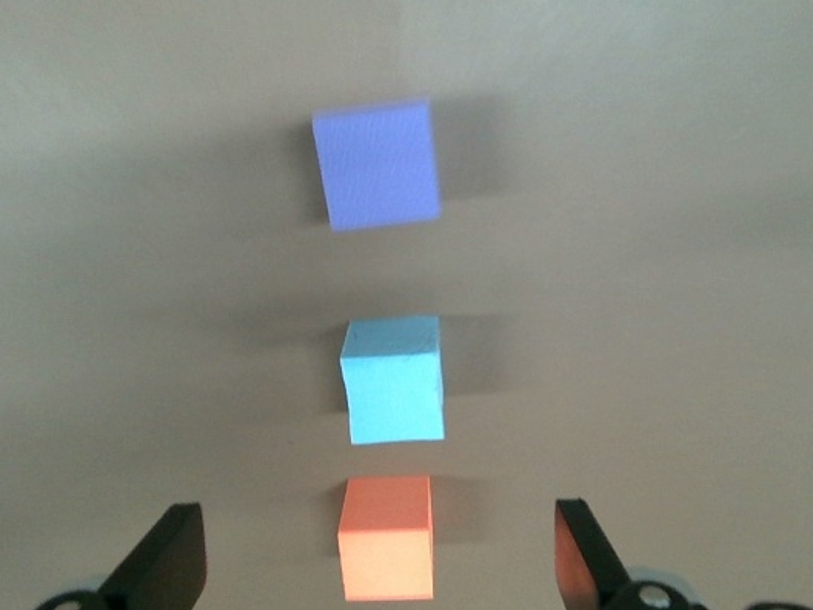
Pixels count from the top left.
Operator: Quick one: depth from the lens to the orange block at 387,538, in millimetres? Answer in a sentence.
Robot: The camera sees the orange block at 387,538 at a depth of 397 millimetres.
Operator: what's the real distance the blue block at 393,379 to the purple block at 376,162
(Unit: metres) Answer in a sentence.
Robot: A string stretched from the blue block at 393,379 to the purple block at 376,162 would measure 0.125 metres.
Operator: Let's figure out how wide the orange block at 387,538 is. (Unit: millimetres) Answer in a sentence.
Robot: A grasp on the orange block at 387,538 requires a jaw opening of about 64 millimetres.
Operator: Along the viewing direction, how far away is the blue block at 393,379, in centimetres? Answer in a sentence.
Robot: Seen from the camera, the blue block at 393,379 lies at a depth of 34.6 centimetres.
